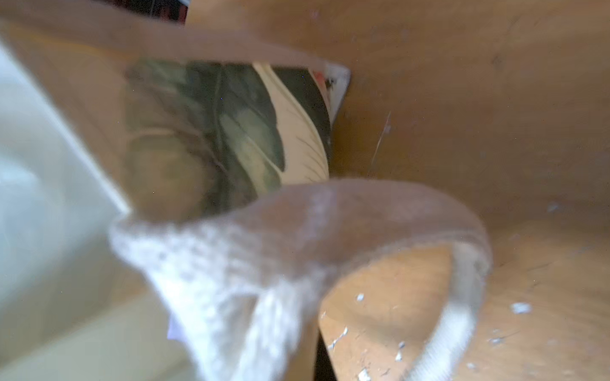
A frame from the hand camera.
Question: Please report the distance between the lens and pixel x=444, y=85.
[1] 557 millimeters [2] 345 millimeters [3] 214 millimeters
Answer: [3]

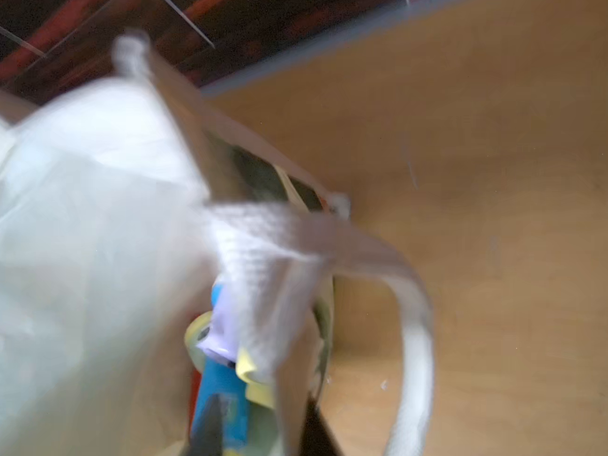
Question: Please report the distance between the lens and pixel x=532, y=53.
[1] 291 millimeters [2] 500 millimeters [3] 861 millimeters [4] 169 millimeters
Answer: [1]

